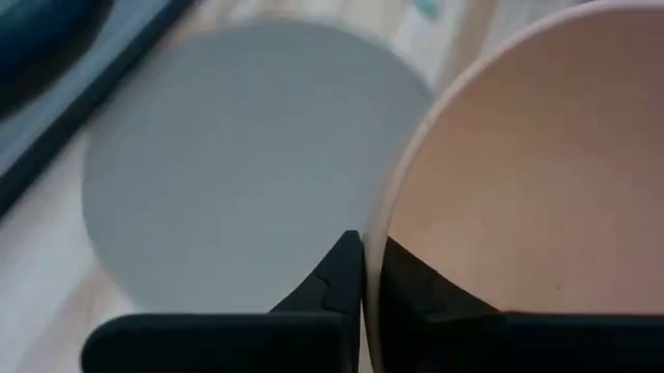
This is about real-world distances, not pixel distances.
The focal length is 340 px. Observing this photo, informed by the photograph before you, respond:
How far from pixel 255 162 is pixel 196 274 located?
0.119 m

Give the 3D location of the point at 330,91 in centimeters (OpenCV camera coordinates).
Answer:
(-0.5, -11.1, 37.9)

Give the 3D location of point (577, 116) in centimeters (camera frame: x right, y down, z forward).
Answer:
(9.9, -3.0, 13.6)

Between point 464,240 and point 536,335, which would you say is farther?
point 464,240

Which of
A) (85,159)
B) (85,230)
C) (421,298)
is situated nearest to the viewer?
(421,298)

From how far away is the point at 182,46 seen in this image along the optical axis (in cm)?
39.3

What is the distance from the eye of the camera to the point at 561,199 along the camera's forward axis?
0.478 feet

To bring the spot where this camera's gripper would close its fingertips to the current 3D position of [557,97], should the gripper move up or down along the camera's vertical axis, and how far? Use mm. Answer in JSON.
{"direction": "up", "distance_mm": 55}

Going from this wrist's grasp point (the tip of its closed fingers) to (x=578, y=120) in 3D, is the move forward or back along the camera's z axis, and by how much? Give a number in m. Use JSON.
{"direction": "forward", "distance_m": 0.027}

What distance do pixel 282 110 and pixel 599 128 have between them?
0.943ft

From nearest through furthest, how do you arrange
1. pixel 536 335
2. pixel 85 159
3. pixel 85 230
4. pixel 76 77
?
pixel 536 335 < pixel 85 230 < pixel 85 159 < pixel 76 77

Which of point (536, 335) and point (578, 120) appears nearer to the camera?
point (536, 335)

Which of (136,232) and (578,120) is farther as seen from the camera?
(136,232)

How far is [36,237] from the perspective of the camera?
29.6cm

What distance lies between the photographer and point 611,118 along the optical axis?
138mm

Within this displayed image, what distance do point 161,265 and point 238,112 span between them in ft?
0.562

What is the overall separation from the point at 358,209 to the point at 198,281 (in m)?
0.156

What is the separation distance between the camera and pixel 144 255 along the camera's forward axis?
295 millimetres

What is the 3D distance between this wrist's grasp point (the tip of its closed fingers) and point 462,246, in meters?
0.050

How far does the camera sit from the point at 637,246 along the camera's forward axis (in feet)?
0.485

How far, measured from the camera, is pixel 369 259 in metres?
0.090

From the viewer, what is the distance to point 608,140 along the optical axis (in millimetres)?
141

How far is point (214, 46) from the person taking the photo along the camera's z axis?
395 millimetres

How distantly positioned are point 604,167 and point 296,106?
0.939 ft

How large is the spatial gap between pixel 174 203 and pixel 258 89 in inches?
6.02

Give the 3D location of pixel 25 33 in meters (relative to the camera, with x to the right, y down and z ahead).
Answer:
(-0.339, -0.172, 0.365)

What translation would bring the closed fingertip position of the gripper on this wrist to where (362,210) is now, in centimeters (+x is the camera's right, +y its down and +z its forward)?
(1.7, 0.1, 21.4)
